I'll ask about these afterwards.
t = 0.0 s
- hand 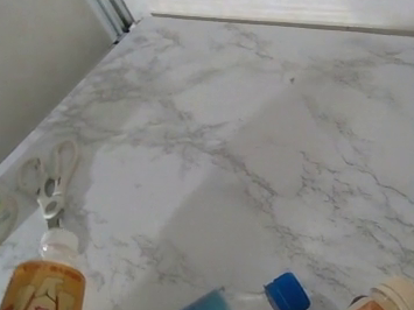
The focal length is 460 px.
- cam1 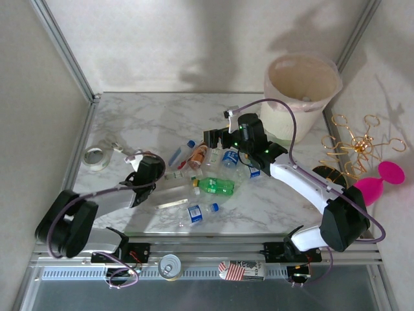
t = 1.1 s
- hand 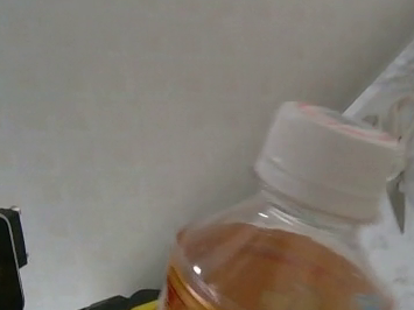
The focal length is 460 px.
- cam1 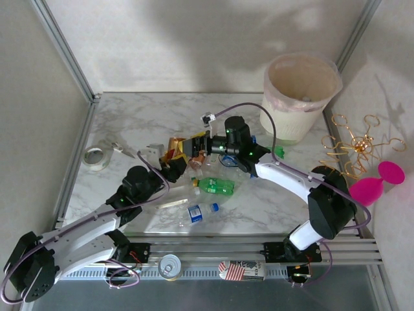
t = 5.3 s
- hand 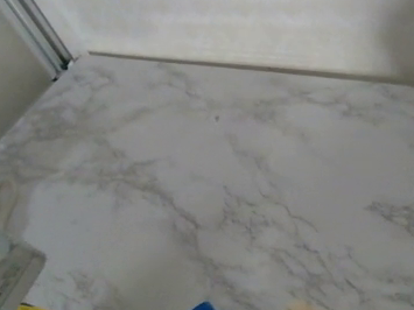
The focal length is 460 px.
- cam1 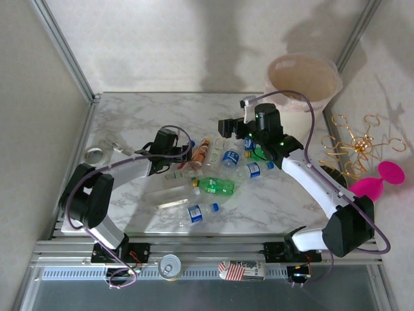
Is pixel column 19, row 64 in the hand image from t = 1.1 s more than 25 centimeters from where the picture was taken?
Yep
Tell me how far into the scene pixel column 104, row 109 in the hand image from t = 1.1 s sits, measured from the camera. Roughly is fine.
Pixel column 104, row 109 in the hand image from t = 1.1 s sits about 60 centimeters away.
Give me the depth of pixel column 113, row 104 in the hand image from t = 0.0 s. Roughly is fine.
Close to 63 centimeters.
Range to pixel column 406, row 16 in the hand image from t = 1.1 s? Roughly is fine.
Close to 68 centimeters.
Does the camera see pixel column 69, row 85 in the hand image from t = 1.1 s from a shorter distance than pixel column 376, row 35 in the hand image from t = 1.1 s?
Yep
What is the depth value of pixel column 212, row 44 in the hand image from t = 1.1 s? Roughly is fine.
Roughly 62 centimeters.
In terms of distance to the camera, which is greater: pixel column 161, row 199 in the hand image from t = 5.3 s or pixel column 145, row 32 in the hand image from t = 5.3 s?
pixel column 145, row 32 in the hand image from t = 5.3 s
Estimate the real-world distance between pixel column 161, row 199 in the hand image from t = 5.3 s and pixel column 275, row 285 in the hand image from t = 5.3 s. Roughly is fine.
Around 17 centimeters, point to point.
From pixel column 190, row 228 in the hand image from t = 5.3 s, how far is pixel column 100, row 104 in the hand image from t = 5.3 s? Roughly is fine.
They're about 29 centimeters apart.
